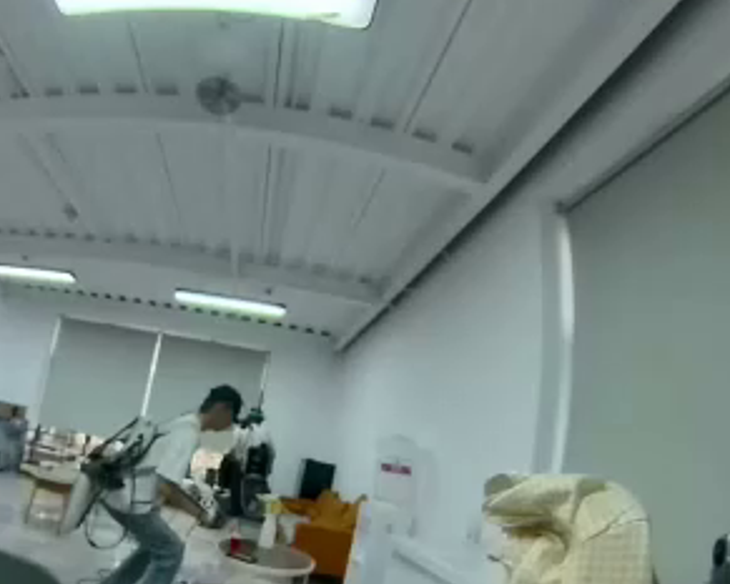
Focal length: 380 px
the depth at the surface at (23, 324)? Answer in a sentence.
I'd say 382 centimeters.

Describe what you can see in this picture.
A tilted view of a bright white room with a beamed ceiling and lights, where a person in a dark cap and jeans leans forward near a small round table, with a pale yellow cloth item in the foreground.

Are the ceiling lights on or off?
They are on.

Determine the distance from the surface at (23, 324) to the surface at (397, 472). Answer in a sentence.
That's roughly 503 centimeters.

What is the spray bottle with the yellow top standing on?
It is standing on a small round table.

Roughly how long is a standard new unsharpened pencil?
A new pencil is about 19 centimetres long.

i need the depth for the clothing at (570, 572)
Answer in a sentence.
The camera is 21 centimeters from the clothing at (570, 572).

